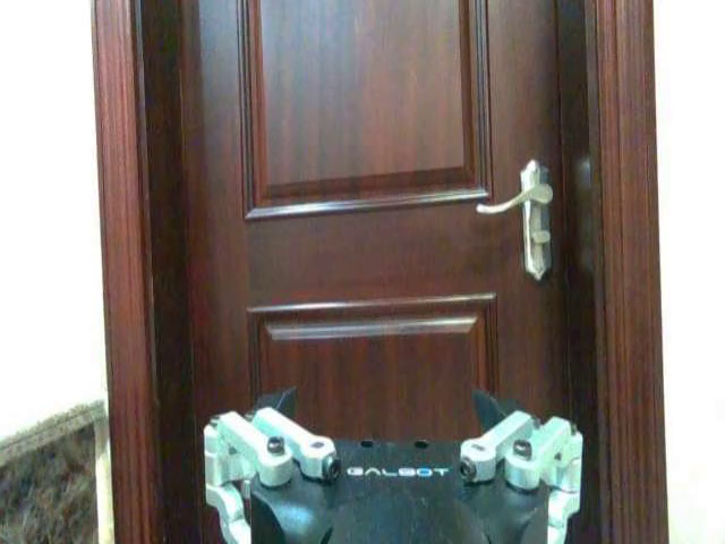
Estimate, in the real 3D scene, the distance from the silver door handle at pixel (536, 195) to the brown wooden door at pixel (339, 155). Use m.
0.337 m
